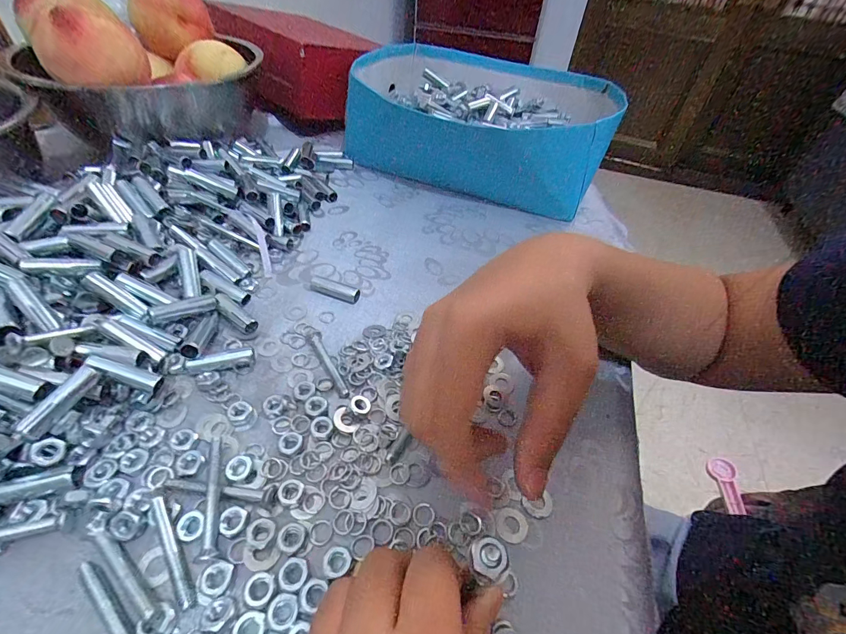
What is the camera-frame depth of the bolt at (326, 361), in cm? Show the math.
Opposite edges: (311, 332), (346, 398)
Actual span across the view ≈ 5.0 cm
Span in pixels = √((346 - 311)² + (398 - 332)²) = 75 px
Focal length ≈ 390 px
Depth = focal length × actual span / span in pixels = 390 × 5.0 / 75 = 26.0 cm
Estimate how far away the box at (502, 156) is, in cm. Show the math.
Opposite edges: (347, 81), (609, 145)
Actual span across the view ≈ 34.5 cm
Span in pixels = √((609 - 347)² + (145 - 81)²) = 270 px
Depth = focal length × actual span / span in pixels = 390 × 34.5 / 270 = 49.8 cm
